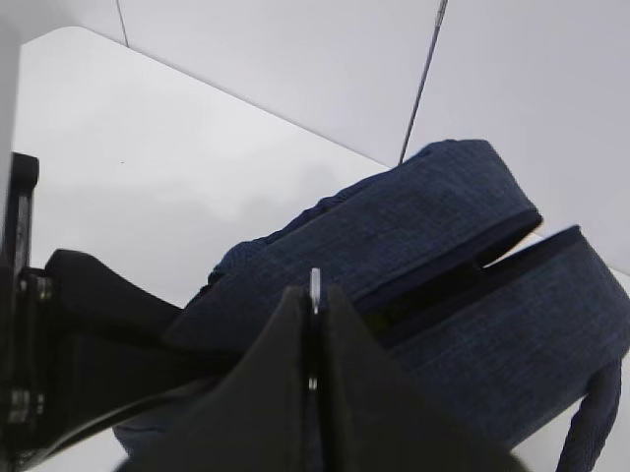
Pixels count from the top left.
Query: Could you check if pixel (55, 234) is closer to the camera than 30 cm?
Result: No.
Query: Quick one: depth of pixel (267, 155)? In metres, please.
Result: 0.565 m.
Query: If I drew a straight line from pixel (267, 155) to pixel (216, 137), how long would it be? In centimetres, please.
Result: 7.1 cm.
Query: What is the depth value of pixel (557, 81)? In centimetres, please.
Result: 40.5 cm.
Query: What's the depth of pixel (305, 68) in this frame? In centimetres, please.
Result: 55.2 cm.
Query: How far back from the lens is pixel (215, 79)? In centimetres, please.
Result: 65.5 cm.
